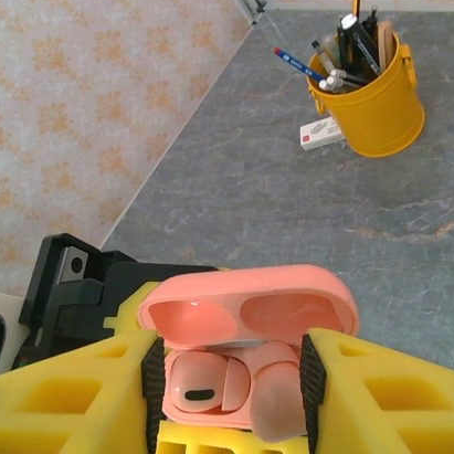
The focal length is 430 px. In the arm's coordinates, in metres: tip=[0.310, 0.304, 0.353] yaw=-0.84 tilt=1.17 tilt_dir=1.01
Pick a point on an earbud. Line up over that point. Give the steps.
Earbud: pixel (208, 381)
Spot straight below the gripper: (284, 371)
Offset right in the picture ~ -0.021 m
Offset up in the picture ~ 0.000 m
Picture right, in the arm's axes = (cos(yaw), sin(yaw)) = (cos(-0.84), sin(-0.84)) = (0.667, -0.745)
Picture up, in the arm's axes = (-sin(yaw), cos(yaw)) = (0.745, 0.667)
Move = offset right * picture right + offset up * picture up = -0.021 * (0.667, -0.745) + 0.000 * (0.745, 0.667) = (-0.014, 0.016) m
Target = tip + move = (0.310, 0.304) + (-0.014, 0.016) = (0.296, 0.320) m
Distance to move = sqrt((-0.014)**2 + 0.016**2) = 0.021 m
Lined up already (within 0.02 m)? 0.021 >= 0.02, so no
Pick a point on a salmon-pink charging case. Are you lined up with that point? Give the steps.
Salmon-pink charging case: pixel (206, 310)
Spot straight below the gripper: (284, 371)
Offset right in the picture ~ -0.015 m
Offset up in the picture ~ 0.015 m
Picture right, in the arm's axes = (cos(yaw), sin(yaw)) = (cos(-0.84), sin(-0.84)) = (0.667, -0.745)
Picture up, in the arm's axes = (-sin(yaw), cos(yaw)) = (0.745, 0.667)
Move = offset right * picture right + offset up * picture up = -0.015 * (0.667, -0.745) + 0.015 * (0.745, 0.667) = (0.001, 0.021) m
Target = tip + move = (0.310, 0.304) + (0.001, 0.021) = (0.311, 0.325) m
Distance to move = sqrt(0.001**2 + 0.021**2) = 0.021 m
Lined up (within 0.02 m)? 0.021 >= 0.02, so no
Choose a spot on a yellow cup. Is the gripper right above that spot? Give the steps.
Yellow cup: pixel (379, 117)
Spot straight below the gripper: (284, 371)
Offset right in the picture ~ 0.010 m
Offset up in the picture ~ 0.293 m
Picture right, in the arm's axes = (cos(yaw), sin(yaw)) = (cos(-0.84), sin(-0.84)) = (0.667, -0.745)
Picture up, in the arm's axes = (-sin(yaw), cos(yaw)) = (0.745, 0.667)
Move = offset right * picture right + offset up * picture up = 0.010 * (0.667, -0.745) + 0.293 * (0.745, 0.667) = (0.225, 0.188) m
Target = tip + move = (0.310, 0.304) + (0.225, 0.188) = (0.535, 0.492) m
Distance to move = sqrt(0.225**2 + 0.188**2) = 0.293 m
Lined up (within 0.02 m)? 0.293 >= 0.02, so no
